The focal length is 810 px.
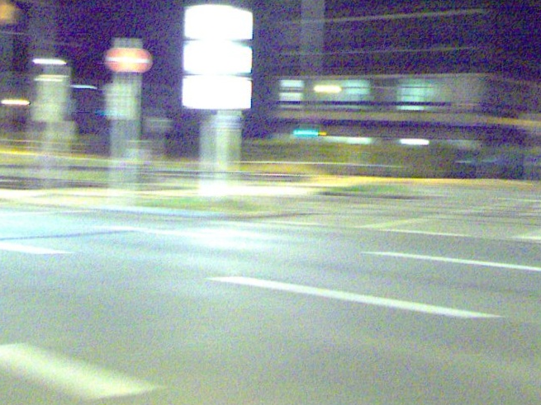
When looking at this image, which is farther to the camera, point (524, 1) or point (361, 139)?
point (524, 1)

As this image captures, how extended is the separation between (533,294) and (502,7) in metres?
49.4

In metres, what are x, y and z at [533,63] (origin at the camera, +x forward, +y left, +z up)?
(57.00, -18.45, 9.39)

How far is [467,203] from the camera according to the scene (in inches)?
807

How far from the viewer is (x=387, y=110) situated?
5433 cm

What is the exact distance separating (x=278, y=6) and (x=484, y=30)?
16.0 m

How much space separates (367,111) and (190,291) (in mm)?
48549

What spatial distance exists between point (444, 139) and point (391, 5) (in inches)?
444

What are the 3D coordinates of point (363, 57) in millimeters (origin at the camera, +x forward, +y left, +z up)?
(54163, -6237, 9400)

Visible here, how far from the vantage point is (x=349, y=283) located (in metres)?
8.35

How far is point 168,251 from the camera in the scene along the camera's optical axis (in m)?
10.7

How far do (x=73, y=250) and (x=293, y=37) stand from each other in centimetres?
4945

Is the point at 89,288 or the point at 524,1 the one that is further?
the point at 524,1

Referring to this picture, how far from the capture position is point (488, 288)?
820 cm

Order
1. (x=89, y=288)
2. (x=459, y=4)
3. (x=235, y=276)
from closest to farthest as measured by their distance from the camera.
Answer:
1. (x=89, y=288)
2. (x=235, y=276)
3. (x=459, y=4)

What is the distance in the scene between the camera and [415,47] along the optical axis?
52.9 meters

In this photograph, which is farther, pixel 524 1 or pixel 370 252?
pixel 524 1

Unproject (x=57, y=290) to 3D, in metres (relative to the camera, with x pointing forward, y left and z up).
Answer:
(7.61, 1.99, -0.79)

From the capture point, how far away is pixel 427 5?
170ft

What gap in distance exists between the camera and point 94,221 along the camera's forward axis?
1496cm

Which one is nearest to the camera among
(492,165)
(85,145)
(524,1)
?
(492,165)

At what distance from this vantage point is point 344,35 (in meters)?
55.1

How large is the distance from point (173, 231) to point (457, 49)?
132 feet
